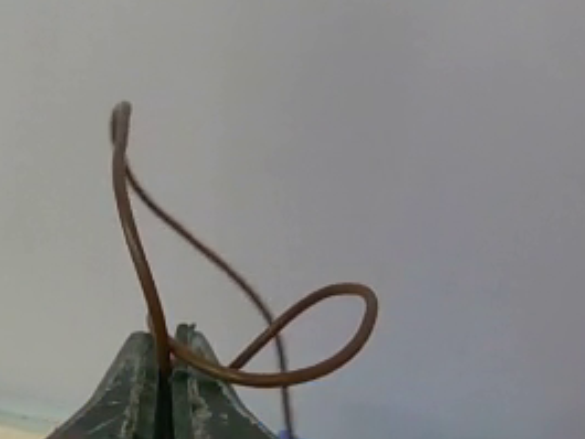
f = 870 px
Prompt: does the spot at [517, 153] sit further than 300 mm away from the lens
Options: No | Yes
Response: Yes

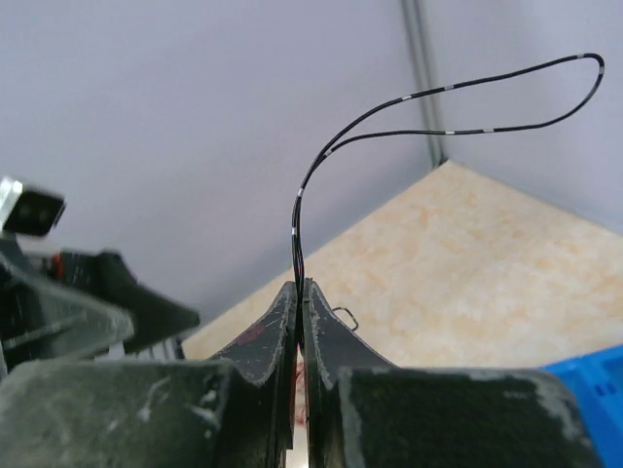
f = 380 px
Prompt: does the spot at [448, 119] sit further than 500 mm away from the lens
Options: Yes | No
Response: Yes

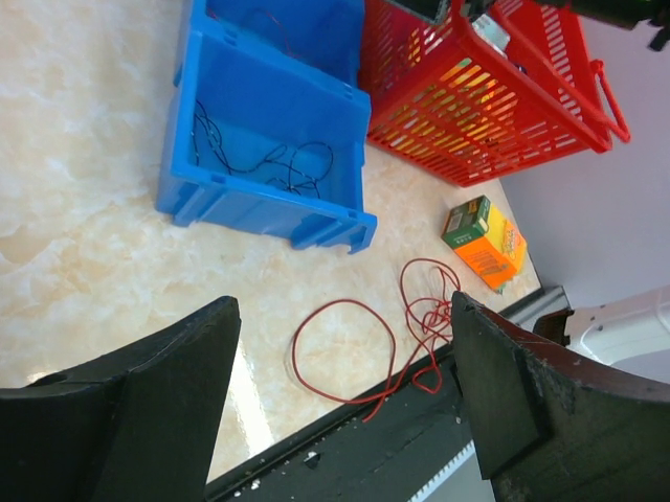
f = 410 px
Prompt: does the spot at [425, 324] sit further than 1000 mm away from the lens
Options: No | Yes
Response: No

